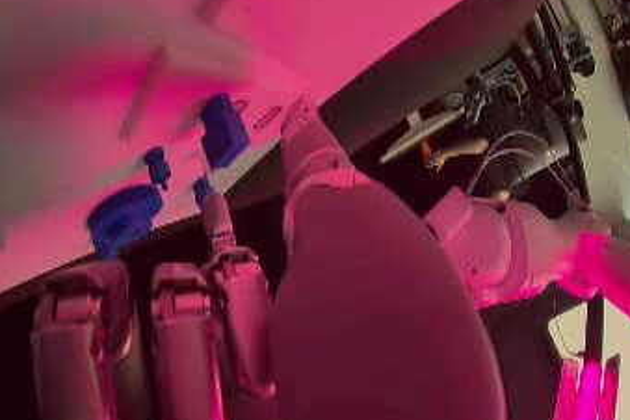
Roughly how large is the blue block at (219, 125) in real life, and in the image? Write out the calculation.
Real size: about 3.2 cm
Edges: (210, 99), (233, 162)
Size in the image = sqrt((233 - 210)^2 + (162 - 99)^2) = 67 px
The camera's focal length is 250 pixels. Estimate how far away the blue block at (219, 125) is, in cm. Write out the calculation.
Distance = focal length * real size / size in the image = 250 * 3.2 / 67 = 11.9 cm
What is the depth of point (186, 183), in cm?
21.8
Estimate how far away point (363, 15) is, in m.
0.112
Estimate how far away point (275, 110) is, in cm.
17.2
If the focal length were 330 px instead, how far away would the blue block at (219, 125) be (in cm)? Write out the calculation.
Distance = focal length * real size / size in the image = 330 * 3.2 / 67 = 15.8 cm
